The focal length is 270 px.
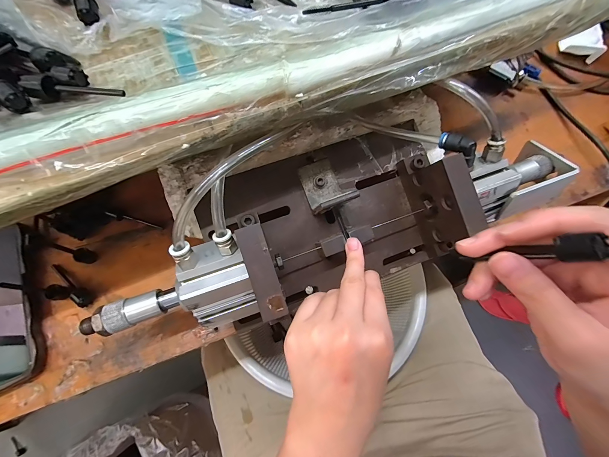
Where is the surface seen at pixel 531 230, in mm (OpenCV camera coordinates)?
(121, 1, 145)

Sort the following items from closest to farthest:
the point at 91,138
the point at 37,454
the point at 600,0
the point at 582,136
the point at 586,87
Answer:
1. the point at 91,138
2. the point at 600,0
3. the point at 582,136
4. the point at 586,87
5. the point at 37,454

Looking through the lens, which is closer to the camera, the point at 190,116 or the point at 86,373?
the point at 190,116

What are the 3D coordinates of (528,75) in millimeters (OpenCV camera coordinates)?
(316, -216, 386)

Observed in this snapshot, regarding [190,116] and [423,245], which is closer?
[190,116]

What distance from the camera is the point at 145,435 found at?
0.459 m

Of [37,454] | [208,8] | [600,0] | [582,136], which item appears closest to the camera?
[208,8]

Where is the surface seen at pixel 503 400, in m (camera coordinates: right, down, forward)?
(0.274, 0.236, 0.376)

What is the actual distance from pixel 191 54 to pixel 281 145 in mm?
112

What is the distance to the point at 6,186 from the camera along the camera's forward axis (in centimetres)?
16.6

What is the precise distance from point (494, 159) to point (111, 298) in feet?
1.304

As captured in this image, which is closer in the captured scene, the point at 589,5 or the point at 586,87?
the point at 589,5

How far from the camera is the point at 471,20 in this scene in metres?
0.214

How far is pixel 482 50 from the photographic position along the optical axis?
0.734 feet

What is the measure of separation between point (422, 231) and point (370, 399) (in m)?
0.172

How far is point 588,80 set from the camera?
399 mm

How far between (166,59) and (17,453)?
1.221 metres

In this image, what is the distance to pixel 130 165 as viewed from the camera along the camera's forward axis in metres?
0.178

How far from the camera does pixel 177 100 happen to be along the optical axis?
17.2cm

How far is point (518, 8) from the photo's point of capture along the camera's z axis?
223 millimetres

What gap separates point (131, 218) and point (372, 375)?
0.961 ft

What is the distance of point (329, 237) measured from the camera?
27.7 centimetres

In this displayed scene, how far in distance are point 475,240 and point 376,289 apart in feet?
0.244
